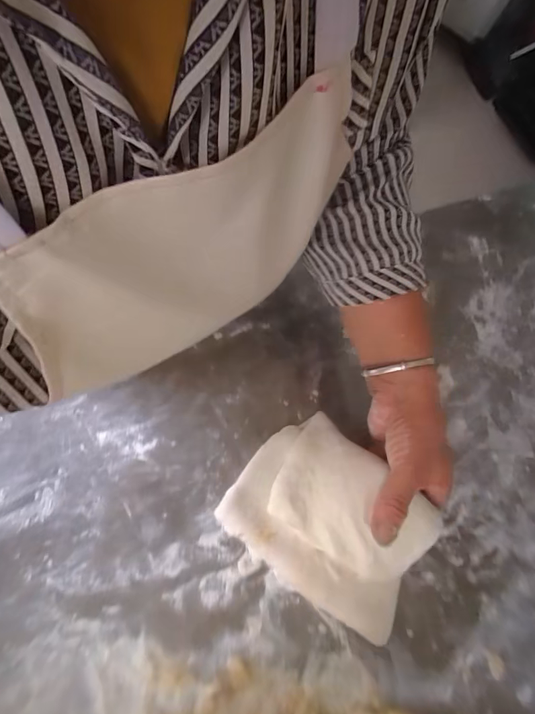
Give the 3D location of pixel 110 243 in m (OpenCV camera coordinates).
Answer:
(-0.075, -0.054, 0.199)

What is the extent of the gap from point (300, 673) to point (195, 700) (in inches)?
3.35

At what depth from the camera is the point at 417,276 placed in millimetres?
360

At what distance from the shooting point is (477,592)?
0.399 meters

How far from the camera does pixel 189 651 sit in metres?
0.335

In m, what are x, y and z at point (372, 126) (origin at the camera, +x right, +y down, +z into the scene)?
(0.068, -0.149, 0.270)

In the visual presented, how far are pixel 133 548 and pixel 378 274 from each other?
314 millimetres

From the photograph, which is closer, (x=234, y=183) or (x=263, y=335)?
(x=234, y=183)

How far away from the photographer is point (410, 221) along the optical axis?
0.361m

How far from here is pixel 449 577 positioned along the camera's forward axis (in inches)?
15.74

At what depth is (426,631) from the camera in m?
0.375

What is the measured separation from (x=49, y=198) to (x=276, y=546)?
31.0 cm

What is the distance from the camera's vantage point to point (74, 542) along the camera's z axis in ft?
1.149

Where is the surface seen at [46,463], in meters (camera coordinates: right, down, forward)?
(-0.196, 0.094, 0.370)

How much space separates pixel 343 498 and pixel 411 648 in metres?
0.149

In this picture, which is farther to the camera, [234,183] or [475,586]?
[475,586]

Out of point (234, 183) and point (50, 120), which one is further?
point (234, 183)

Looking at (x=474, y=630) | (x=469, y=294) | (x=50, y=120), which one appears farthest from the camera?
(x=469, y=294)

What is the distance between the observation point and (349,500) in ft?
1.183

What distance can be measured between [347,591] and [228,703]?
12.3 cm

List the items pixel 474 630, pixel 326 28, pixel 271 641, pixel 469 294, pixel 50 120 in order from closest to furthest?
pixel 50 120
pixel 326 28
pixel 271 641
pixel 474 630
pixel 469 294

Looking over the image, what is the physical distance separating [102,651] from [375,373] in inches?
12.42

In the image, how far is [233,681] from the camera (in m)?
0.331
